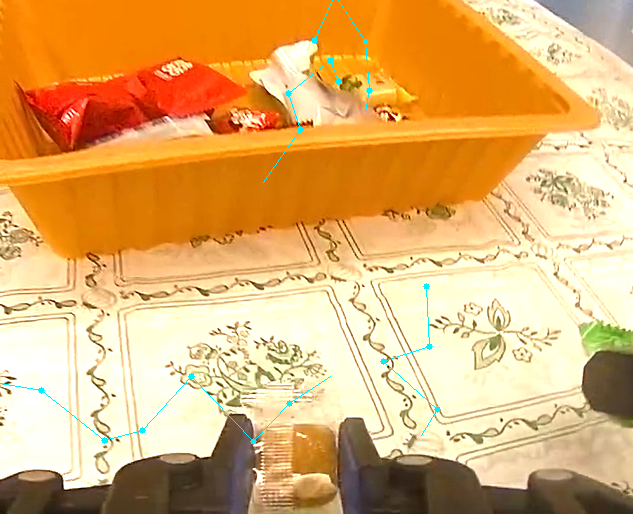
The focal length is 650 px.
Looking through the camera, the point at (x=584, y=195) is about 34.1 cm away.
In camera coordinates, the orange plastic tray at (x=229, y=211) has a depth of 26.0 cm.
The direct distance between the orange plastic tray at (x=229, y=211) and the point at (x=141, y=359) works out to 7.3 cm.
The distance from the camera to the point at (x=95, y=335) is 22.4 cm.
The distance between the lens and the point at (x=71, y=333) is 22.3 cm.
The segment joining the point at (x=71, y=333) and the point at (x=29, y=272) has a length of 4.0 cm.
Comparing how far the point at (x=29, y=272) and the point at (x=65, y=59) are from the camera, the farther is the point at (x=65, y=59).
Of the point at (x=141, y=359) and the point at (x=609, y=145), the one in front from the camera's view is the point at (x=141, y=359).
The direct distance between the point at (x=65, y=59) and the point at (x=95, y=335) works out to 20.7 cm.
